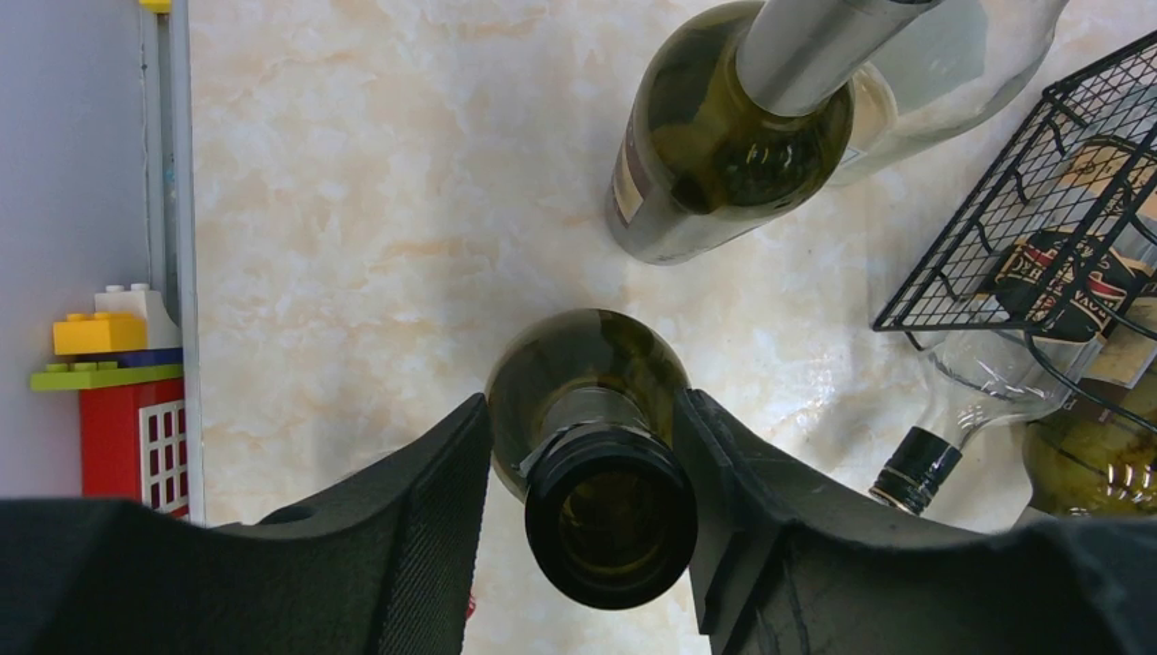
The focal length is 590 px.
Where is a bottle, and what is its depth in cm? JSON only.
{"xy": [741, 115], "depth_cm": 17.2}
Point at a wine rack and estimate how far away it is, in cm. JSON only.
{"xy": [1082, 139], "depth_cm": 35.0}
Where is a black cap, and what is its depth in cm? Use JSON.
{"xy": [913, 474], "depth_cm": 32.7}
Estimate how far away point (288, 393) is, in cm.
37.8
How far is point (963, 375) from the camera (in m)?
0.330
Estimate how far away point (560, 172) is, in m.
0.382
